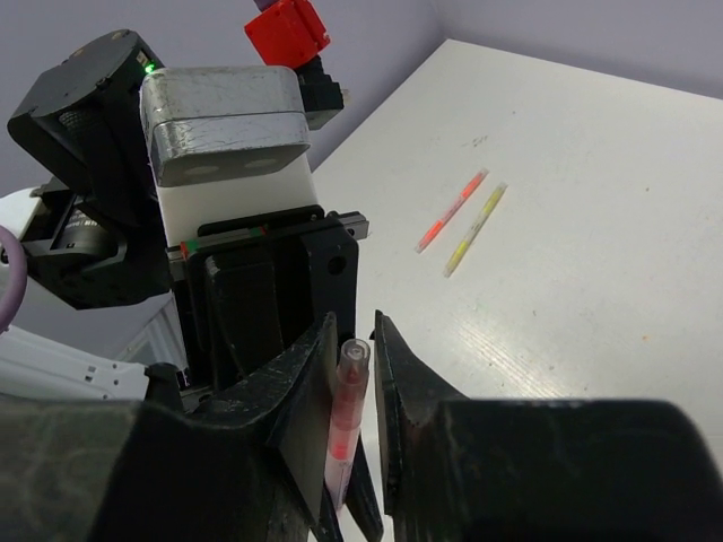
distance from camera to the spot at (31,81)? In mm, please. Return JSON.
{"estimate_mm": 559}
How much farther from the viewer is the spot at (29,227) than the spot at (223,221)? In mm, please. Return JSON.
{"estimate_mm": 89}
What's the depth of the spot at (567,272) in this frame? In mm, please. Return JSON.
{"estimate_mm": 500}
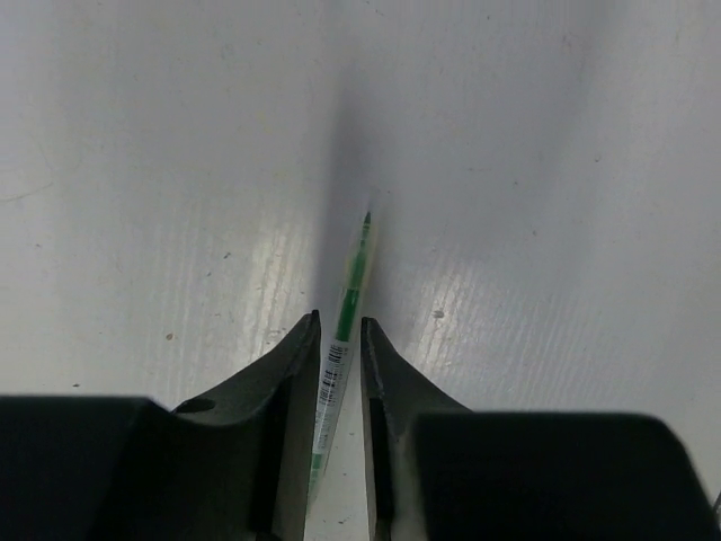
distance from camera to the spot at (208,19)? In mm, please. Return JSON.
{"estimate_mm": 138}
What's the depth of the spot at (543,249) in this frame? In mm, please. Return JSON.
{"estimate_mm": 157}
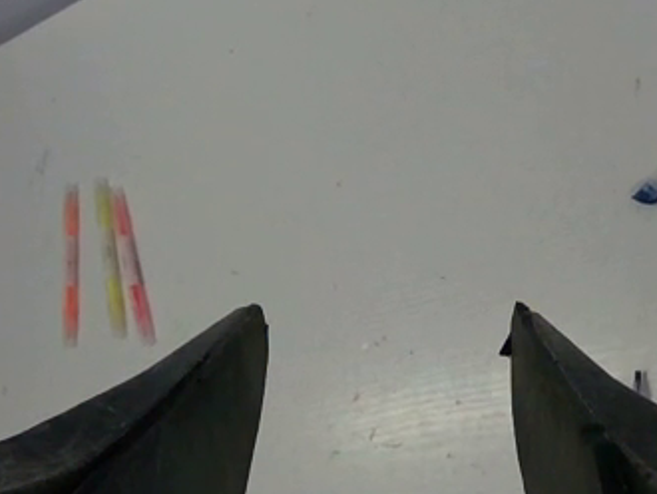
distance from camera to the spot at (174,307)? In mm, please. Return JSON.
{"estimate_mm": 629}
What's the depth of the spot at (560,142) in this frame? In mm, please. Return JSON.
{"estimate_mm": 465}
